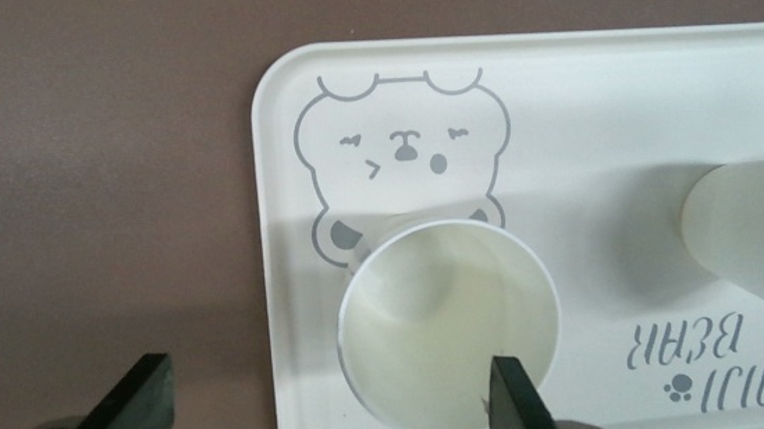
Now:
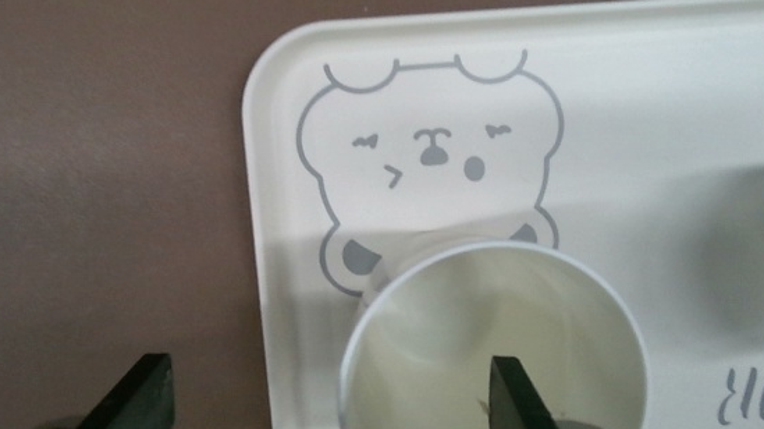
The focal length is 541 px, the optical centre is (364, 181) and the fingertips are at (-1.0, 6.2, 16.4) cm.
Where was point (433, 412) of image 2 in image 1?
[403, 358]
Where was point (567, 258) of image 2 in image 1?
[510, 235]
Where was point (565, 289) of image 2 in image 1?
[508, 260]
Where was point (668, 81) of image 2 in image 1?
[594, 96]
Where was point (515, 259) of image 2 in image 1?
[469, 235]
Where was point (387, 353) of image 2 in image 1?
[367, 313]
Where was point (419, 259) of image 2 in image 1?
[394, 235]
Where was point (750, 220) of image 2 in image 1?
[655, 207]
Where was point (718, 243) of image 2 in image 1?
[630, 224]
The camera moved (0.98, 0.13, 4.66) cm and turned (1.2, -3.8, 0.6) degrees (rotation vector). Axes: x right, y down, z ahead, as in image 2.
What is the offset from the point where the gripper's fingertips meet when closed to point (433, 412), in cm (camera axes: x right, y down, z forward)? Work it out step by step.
Match in image 1: (403, 358)
Lens distortion: small
With the camera's turn undone = (403, 358) rotated by (-1.2, 3.8, -0.6) degrees = (442, 371)
Shift in y = 371 - 412 = -41 px
Pixels from centre = 371 - 181 = 190 px
Depth = (focal length * move down - pixels from centre * move ahead) / shift = (541 * 0.13 - 190 * 4.66) / (-41) = (70.33 - 885.4) / (-41) = -815.07 / (-41) = 19.9 cm
Right of the camera = (x - centre x) * depth / focal length = (433 - 364) * 19.9 / 541 = 2.5 cm
Down from the camera = (y - centre y) * depth / focal length = (412 - 181) * 19.9 / 541 = 8.5 cm
Offset = (right, down, depth) - fingertips = (2.5, 8.5, 19.9) - (-1.0, 6.2, 16.4) = (3.5, 2.3, 3.5) cm
Is that point where the fingertips would close? no
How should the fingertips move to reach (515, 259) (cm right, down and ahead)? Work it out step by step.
Match in image 1: (469, 235)
Lens distortion: small, but the parallax is too slight for a reliable depth
Estimated depth ≈ 19.9 cm
Right of the camera = (x - centre x) * depth / focal length = (515 - 364) * 19.9 / 541 = 5.6 cm
Down from the camera = (y - centre y) * depth / focal length = (259 - 181) * 19.9 / 541 = 2.9 cm
Offset = (right, down, depth) - fingertips = (5.6, 2.9, 19.9) - (-1.0, 6.2, 16.4) = (6.6, -3.3, 3.5) cm
Is that point where the fingertips would close? no
